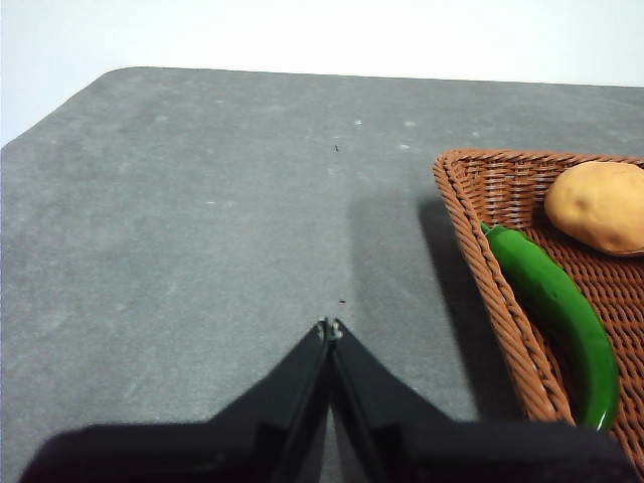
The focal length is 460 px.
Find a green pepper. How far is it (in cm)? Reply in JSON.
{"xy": [559, 307], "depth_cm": 25.5}
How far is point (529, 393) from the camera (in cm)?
19.0
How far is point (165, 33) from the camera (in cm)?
68.4
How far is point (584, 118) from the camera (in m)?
0.616
